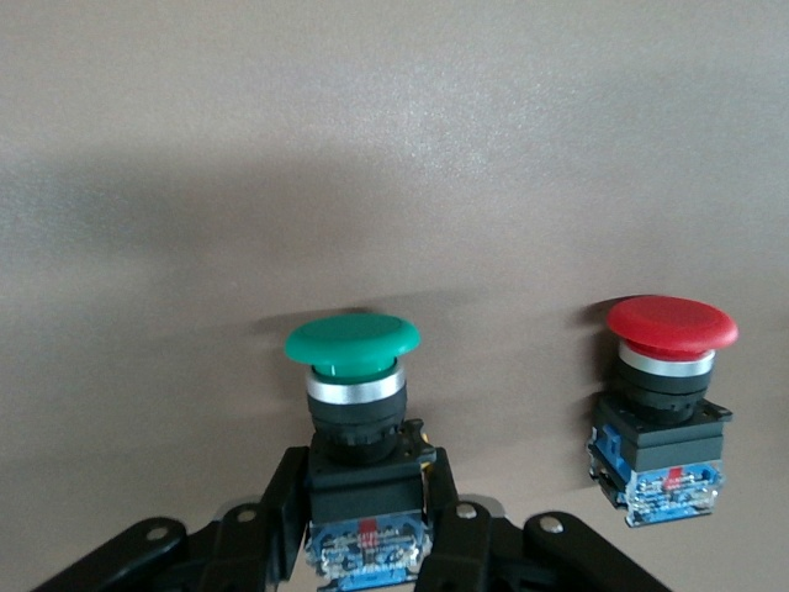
**Is a rightward move in the image the correct choice for getting from the red-capped button at pixel column 663, row 327 to the green-capped button at pixel column 351, row 348? Format: JSON**
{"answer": "no"}

**If the green-capped button at pixel column 351, row 348 and the red-capped button at pixel column 663, row 327 swapped places, on which side of the red-capped button at pixel column 663, row 327 would the green-capped button at pixel column 351, row 348 then be in the image, right or left? Format: JSON**
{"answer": "right"}

